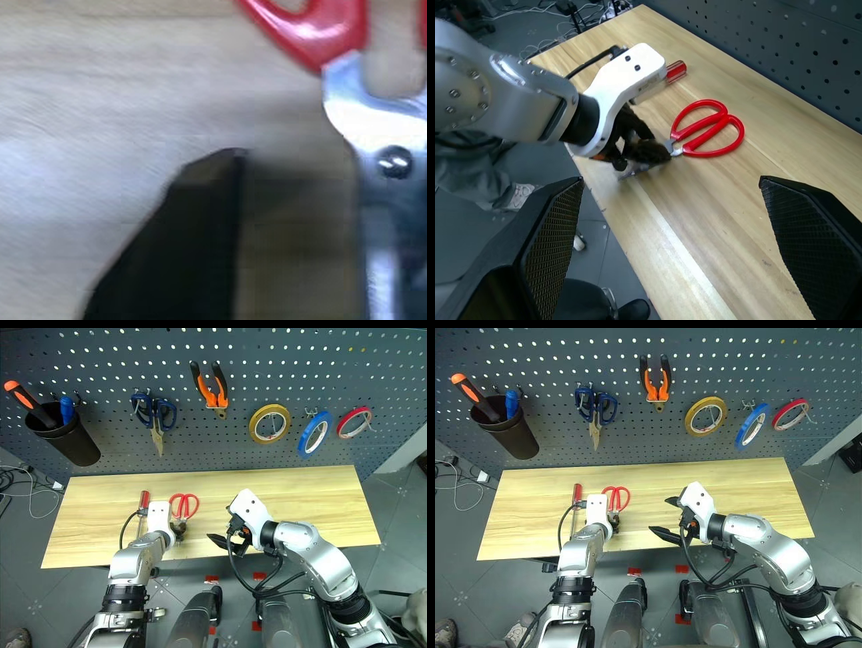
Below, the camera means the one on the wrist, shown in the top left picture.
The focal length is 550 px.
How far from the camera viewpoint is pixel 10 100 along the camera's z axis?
0.113m

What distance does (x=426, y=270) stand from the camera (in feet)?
0.311

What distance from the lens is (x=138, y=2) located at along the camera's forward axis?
0.109 m

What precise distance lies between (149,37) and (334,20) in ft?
0.119

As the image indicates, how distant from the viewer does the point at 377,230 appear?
96 millimetres

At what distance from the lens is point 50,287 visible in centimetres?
11.2

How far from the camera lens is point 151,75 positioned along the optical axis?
4.28 inches

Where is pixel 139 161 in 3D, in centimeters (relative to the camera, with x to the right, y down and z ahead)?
(-1.4, 0.0, 10.9)

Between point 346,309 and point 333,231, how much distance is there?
14 millimetres

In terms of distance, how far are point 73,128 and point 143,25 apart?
2.4 centimetres

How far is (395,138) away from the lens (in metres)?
0.097

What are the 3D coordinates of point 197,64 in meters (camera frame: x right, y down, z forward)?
(-0.003, -0.019, 0.107)

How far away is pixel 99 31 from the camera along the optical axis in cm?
11.0

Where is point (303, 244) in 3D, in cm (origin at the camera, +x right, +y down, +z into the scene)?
(1.7, 1.6, 10.3)

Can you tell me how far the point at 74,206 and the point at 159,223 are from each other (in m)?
0.035

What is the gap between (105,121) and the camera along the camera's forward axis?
110mm
